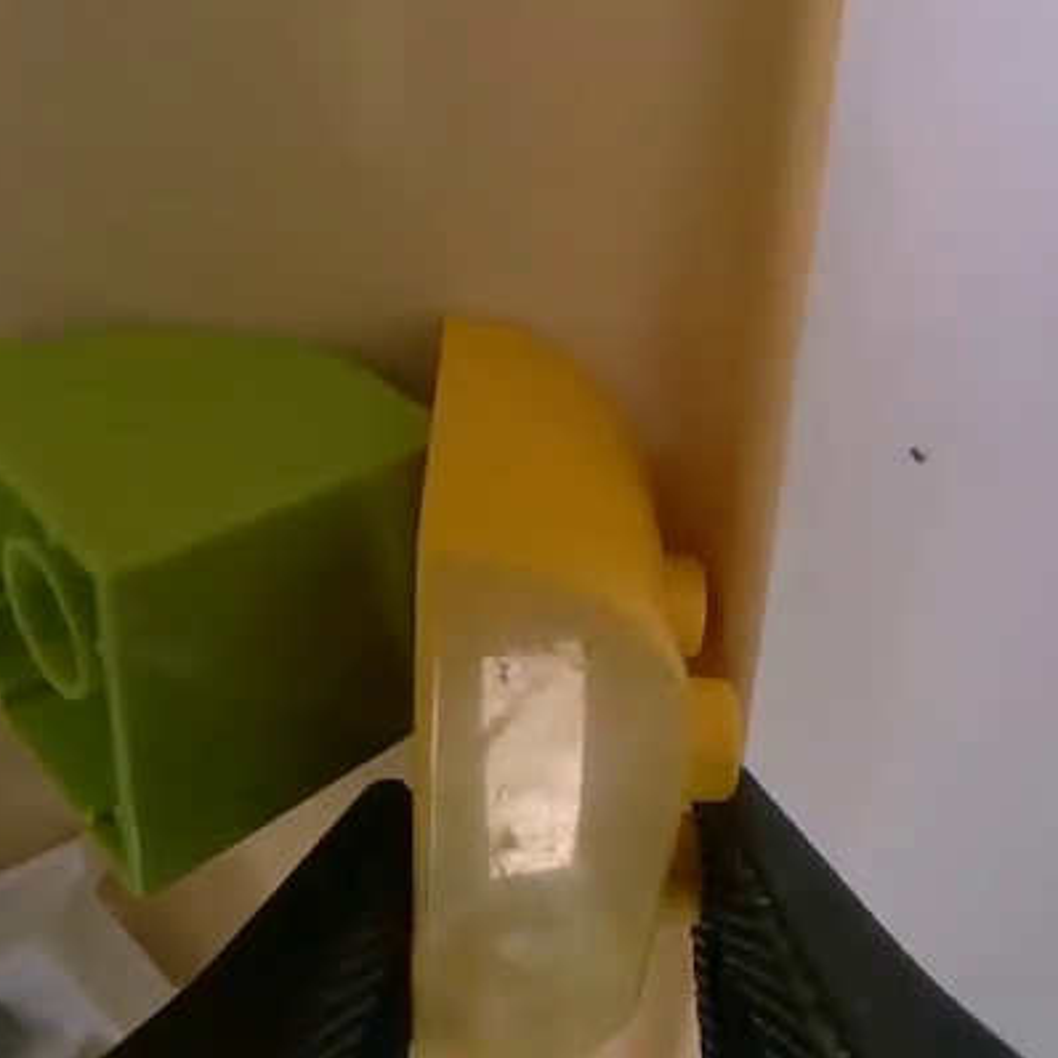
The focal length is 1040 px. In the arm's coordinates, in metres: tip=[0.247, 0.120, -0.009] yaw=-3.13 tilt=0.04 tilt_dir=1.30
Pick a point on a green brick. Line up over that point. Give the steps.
Green brick: pixel (256, 578)
Where the gripper would land: (559, 830)
Error right in the picture ≈ -0.020 m
Error up in the picture ≈ 0.035 m
Picture right, in the arm's axes = (cos(yaw), sin(yaw)) = (cos(-3.13), sin(-3.13)) = (-1.000, -0.012)
Picture up, in the arm's axes = (-sin(yaw), cos(yaw)) = (0.012, -1.000)
Move = error right · picture right + error up · picture up = -0.020 · (-1.000, -0.012) + 0.035 · (0.012, -1.000) = (0.020, -0.035) m
Target = tip + move = (0.247, 0.120) + (0.020, -0.035) = (0.267, 0.085) m
Length of the move = √(0.020² + (-0.035)²) = 0.040 m
Lined up before the move (within 0.02 m)? 0.040 ≥ 0.02, so no
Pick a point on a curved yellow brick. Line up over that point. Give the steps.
Curved yellow brick: pixel (532, 740)
Where the gripper would land: (559, 830)
Error right in the picture ≈ -0.002 m
Error up in the picture ≈ 0.026 m
Picture right, in the arm's axes = (cos(yaw), sin(yaw)) = (cos(-3.13), sin(-3.13)) = (-1.000, -0.012)
Picture up, in the arm's axes = (-sin(yaw), cos(yaw)) = (0.012, -1.000)
Move = error right · picture right + error up · picture up = -0.002 · (-1.000, -0.012) + 0.026 · (0.012, -1.000) = (0.002, -0.026) m
Target = tip + move = (0.247, 0.120) + (0.002, -0.026) = (0.249, 0.094) m
Length of the move = √(0.002² + (-0.026)²) = 0.026 m
Lined up before the move (within 0.02 m)? 0.026 ≥ 0.02, so no
